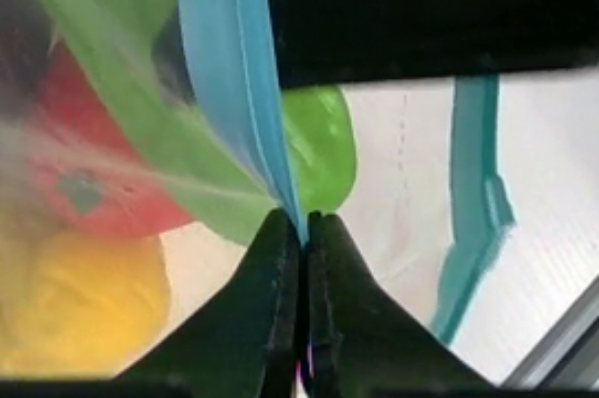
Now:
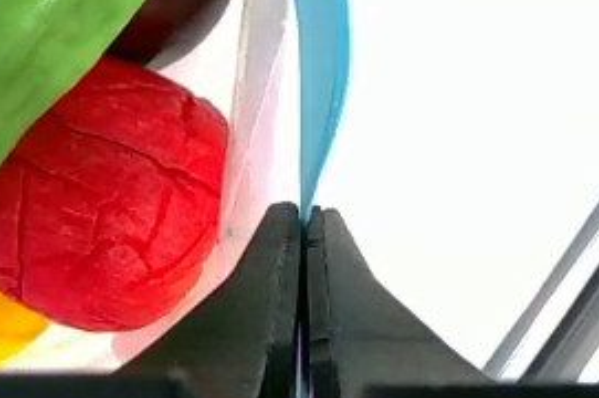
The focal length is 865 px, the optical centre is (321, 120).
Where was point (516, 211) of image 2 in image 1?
[483, 348]
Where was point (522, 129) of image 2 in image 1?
[501, 283]
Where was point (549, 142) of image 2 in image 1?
[517, 297]
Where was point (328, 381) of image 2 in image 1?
on the gripper
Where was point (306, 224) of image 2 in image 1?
on the gripper
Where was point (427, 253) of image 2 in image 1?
hidden
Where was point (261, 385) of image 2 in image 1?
on the gripper
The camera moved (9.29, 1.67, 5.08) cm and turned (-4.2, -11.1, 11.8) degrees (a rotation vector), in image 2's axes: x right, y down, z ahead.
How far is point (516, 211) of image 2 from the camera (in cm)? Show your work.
Same point in image 1: (483, 348)
Lens distortion: small
With the camera's turn undone = (483, 348) rotated by (4.2, 11.1, -11.8) degrees = (700, 236)
Disparity in x = 700 - 516 = 184 px
Pixels from centre = 700 - 321 = 379 px
Depth = (focal length * move right - pixels from centre * move ahead) / disparity = (865 * 9.29 - 379 * 5.08) / 184 = (8035.85 - 1925.32) / 184 = 6110.53 / 184 = 33.2 cm
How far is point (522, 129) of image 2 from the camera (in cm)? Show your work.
Same point in image 1: (501, 283)
Lens distortion: small
With the camera's turn undone = (501, 283) rotated by (4.2, 11.1, -11.8) degrees = (707, 167)
Disparity in x = 707 - 522 = 185 px
Pixels from centre = 707 - 321 = 386 px
Depth = (focal length * move right - pixels from centre * move ahead) / disparity = (865 * 9.29 - 386 * 5.08) / 185 = (8035.85 - 1960.88) / 185 = 6074.97 / 185 = 32.8 cm
